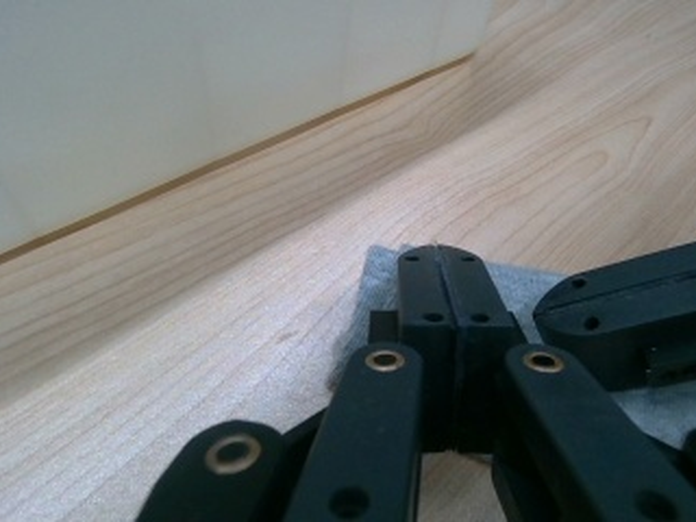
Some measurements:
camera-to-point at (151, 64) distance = 12.9 cm
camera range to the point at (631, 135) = 21.0 cm
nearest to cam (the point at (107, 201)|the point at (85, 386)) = The point at (85, 386)
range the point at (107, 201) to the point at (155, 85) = 3.9 cm
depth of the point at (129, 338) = 12.7 cm
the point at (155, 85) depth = 13.4 cm
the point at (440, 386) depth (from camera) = 7.7 cm
